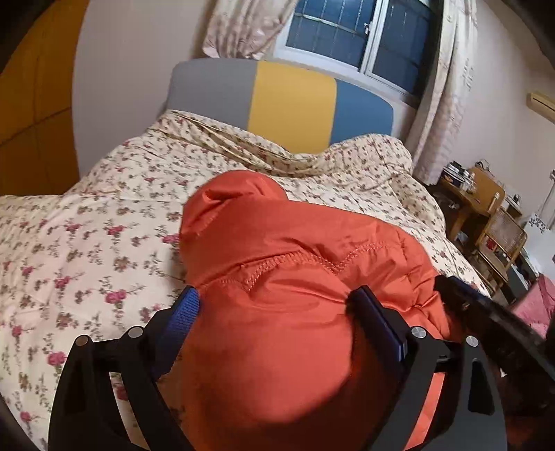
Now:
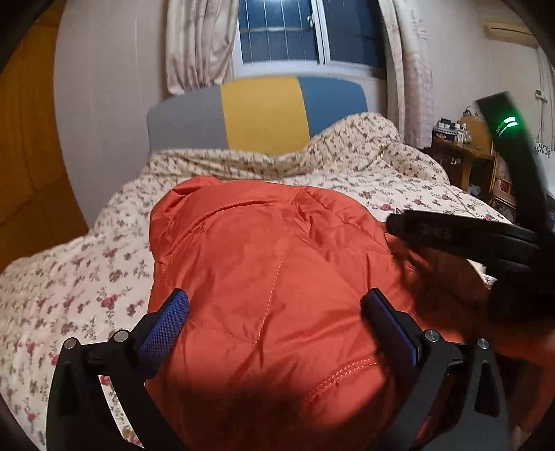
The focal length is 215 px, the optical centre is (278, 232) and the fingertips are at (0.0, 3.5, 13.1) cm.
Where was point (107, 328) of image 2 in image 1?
[116, 331]
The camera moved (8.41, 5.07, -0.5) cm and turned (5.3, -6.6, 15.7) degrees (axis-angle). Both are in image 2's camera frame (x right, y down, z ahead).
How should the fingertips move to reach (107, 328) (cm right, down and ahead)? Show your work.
Same point in image 1: (116, 331)
Lens distortion: too large to triangulate
Depth ≈ 17.3 cm
Right of the camera ≈ -20.2 cm
Down from the camera ≈ 11.4 cm
Offset = (right, down, depth) - fingertips = (-20.2, 11.4, 17.3) - (0.0, 3.5, 13.1) = (-20.2, 7.9, 4.2) cm
Is that point where the fingertips would close? no
